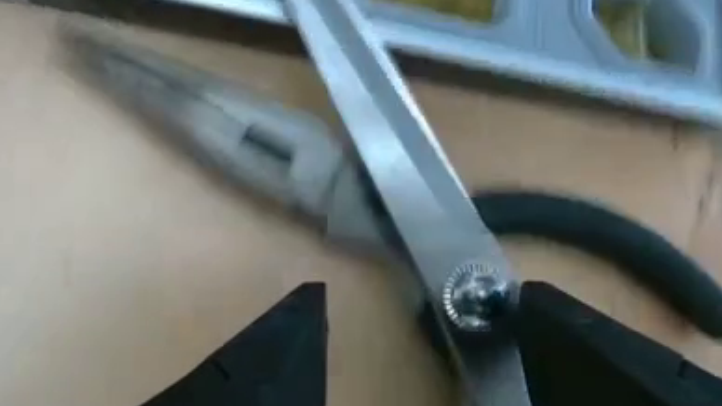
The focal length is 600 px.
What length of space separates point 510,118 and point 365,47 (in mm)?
44

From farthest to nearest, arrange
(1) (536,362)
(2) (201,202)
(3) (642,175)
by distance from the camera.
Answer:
(3) (642,175) > (2) (201,202) > (1) (536,362)

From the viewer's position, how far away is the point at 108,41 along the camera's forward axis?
12.1cm

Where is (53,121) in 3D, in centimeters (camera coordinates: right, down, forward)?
(-5.8, -1.5, 11.6)

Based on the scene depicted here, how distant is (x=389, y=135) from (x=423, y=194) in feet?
0.042

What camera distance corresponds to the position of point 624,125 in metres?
0.149

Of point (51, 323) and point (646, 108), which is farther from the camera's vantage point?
point (646, 108)

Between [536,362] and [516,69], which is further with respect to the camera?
[516,69]

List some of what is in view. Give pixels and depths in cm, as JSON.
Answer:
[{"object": "silver level", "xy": [559, 0], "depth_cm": 13.5}, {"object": "black-handled pliers", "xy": [233, 148], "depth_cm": 11.5}]

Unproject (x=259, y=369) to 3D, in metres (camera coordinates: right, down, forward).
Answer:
(-0.012, 0.020, 0.071)

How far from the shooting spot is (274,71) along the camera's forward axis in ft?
0.422

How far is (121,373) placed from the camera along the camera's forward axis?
4.34 inches

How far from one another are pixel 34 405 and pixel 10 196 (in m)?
0.038

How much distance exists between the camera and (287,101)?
0.128 meters

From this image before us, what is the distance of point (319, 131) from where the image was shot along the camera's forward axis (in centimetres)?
11.7

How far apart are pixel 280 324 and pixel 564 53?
8.9 cm

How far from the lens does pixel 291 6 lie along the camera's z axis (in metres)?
0.117

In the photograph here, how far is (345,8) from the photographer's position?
0.117 meters
